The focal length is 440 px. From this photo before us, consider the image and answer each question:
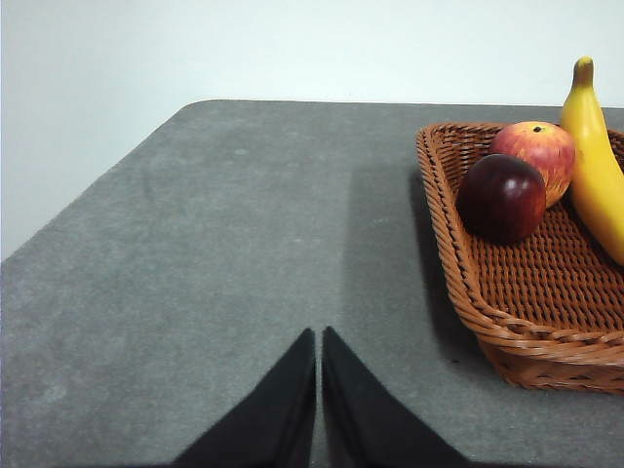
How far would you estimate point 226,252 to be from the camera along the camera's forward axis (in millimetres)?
357

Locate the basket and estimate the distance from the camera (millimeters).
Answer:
(468, 292), 226 millimeters

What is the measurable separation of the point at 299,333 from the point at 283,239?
110 mm

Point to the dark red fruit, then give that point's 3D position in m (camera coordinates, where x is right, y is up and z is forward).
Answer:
(502, 197), at (0.132, 0.027, 0.319)

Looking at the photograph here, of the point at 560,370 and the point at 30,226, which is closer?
the point at 560,370

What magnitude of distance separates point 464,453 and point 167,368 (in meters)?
0.17

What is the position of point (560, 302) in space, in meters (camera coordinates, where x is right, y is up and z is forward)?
(0.157, -0.045, 0.291)

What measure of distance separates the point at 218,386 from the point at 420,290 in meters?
0.15

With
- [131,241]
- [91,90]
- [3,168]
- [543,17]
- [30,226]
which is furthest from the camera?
[30,226]

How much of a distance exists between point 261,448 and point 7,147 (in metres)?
0.89

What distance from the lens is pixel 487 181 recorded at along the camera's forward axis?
12.84 inches

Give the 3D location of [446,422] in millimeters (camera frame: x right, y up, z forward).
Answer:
(65, -97, 229)

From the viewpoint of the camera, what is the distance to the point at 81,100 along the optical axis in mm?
717

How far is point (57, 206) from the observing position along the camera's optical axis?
818 millimetres

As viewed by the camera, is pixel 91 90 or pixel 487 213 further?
pixel 91 90

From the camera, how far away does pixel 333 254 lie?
0.35 m

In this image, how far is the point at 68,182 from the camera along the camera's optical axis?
79.3cm

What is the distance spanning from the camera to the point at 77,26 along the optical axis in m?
0.66

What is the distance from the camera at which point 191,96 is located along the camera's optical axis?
707 mm
